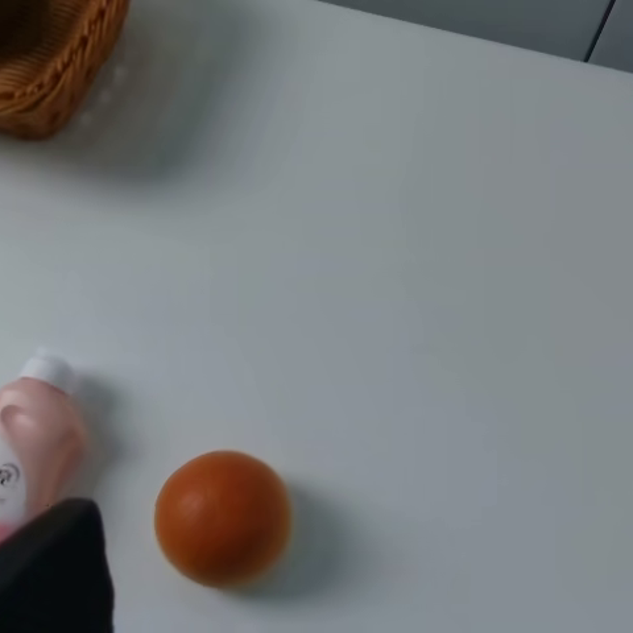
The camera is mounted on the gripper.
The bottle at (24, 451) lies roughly 33.9cm from the fingertips.
